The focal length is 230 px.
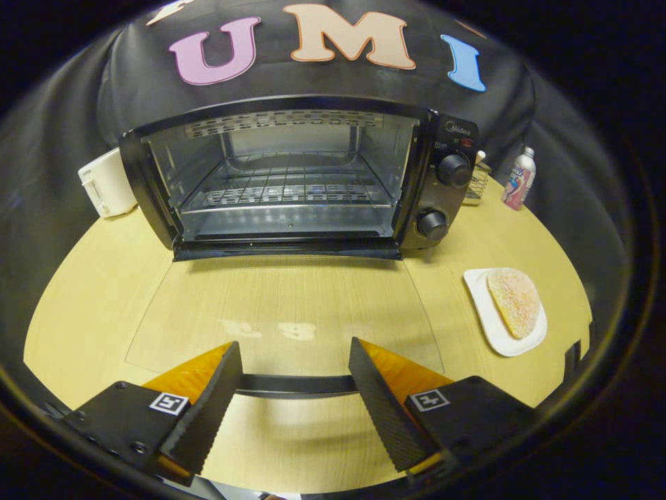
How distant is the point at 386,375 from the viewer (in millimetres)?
96

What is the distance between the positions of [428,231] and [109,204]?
23.16 inches

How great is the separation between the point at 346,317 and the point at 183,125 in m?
0.260

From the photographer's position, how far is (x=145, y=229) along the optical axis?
11.66 inches

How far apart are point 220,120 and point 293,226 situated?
16.6cm

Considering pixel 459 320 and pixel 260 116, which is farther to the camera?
pixel 459 320

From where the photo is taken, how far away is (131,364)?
133 millimetres

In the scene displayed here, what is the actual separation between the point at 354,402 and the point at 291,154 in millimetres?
462

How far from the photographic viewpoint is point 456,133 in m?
0.163

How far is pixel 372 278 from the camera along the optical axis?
0.862 feet

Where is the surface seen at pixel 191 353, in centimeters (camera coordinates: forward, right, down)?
(16.5, -13.3, 11.4)

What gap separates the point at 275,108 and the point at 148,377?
0.305 metres

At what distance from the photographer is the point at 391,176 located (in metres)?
0.248

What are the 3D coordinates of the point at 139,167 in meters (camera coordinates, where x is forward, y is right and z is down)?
(0.146, -0.182, -0.098)

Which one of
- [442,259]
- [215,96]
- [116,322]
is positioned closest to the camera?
[215,96]

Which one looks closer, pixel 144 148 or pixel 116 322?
pixel 144 148

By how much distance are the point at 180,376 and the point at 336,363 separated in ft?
0.461

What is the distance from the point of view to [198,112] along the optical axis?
0.127m

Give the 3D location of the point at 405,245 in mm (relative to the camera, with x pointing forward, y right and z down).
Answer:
(274, 91, -7)

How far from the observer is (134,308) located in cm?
18.5

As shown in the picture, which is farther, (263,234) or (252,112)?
(263,234)

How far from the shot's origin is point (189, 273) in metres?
0.237

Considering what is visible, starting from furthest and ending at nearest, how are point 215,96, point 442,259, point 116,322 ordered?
point 442,259, point 116,322, point 215,96
